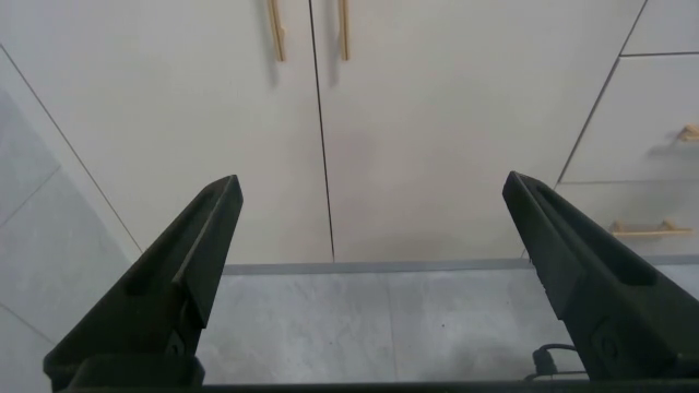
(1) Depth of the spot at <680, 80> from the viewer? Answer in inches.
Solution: It's roughly 19 inches from the lens.
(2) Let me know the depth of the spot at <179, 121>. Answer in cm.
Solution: The spot at <179, 121> sits about 53 centimeters away.
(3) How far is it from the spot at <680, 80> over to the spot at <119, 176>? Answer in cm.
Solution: About 86 centimeters.
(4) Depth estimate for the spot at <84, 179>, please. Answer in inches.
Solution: Depth: 24 inches.
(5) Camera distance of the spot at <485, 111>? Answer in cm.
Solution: The spot at <485, 111> sits about 52 centimeters away.
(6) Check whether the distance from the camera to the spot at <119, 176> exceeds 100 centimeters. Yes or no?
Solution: No
